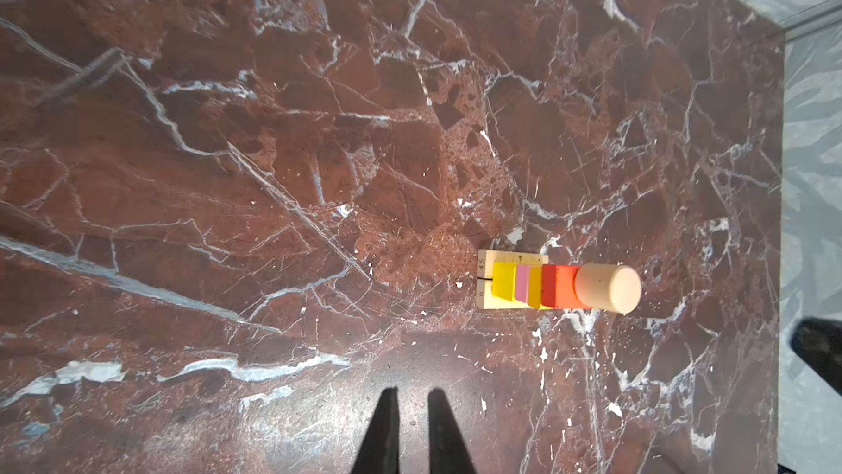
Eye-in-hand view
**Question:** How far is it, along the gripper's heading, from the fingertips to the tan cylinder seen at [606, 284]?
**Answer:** About 10.6cm.

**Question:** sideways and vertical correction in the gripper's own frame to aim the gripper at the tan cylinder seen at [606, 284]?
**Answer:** You'd move 12.6cm right and 3.4cm down.

